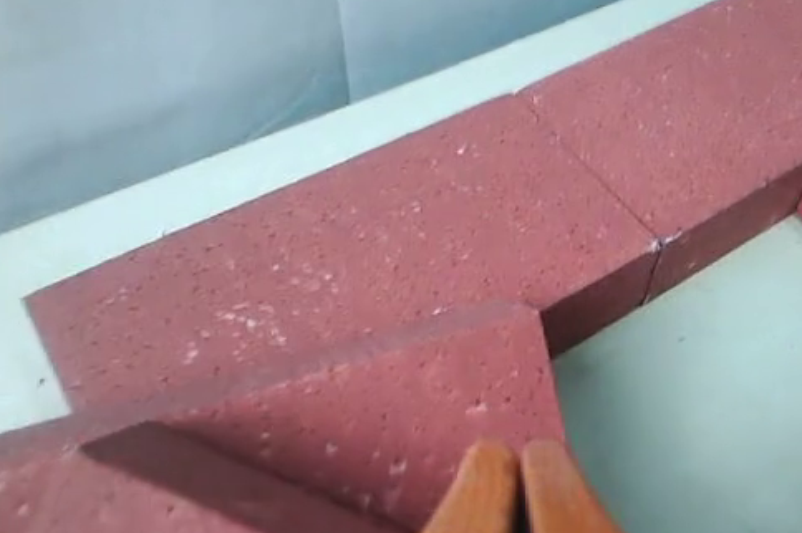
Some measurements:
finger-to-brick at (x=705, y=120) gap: 13.1 inches
